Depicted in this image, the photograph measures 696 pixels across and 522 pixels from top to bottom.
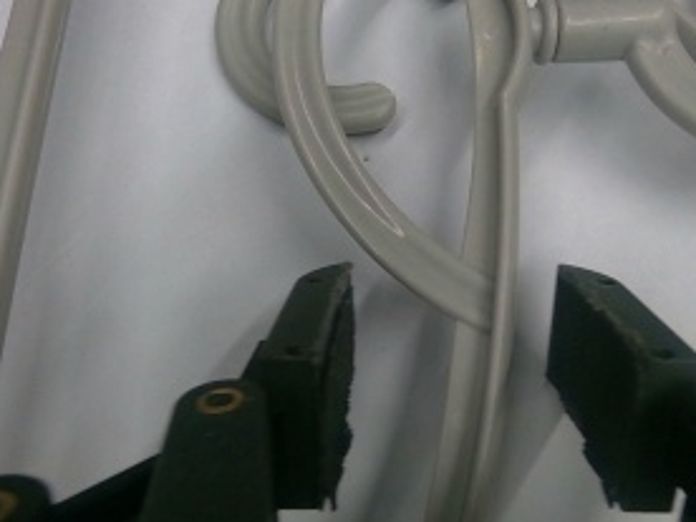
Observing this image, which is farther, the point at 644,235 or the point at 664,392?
the point at 644,235

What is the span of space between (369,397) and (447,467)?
3.0 centimetres

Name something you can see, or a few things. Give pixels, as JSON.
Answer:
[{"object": "grey hanger", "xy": [490, 225]}]

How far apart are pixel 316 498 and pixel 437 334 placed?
53 mm

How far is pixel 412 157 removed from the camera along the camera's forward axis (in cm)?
13.0

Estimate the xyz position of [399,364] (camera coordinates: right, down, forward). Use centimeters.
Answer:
(1.1, 2.2, 11.3)

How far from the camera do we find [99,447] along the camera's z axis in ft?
0.373

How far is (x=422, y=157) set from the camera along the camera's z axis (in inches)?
5.10

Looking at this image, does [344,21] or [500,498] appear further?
[344,21]

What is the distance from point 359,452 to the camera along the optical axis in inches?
4.25

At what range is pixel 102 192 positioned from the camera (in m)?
0.134

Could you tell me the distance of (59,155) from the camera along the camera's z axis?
0.457 feet

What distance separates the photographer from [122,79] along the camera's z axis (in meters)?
0.145

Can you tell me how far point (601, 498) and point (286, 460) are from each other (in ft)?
0.222

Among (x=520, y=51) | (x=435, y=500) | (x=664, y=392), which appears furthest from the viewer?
(x=520, y=51)

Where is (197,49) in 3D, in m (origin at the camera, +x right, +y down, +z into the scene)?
(-0.038, -0.054, 0.147)

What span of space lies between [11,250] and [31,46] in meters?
0.047

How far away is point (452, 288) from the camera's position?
9.2cm
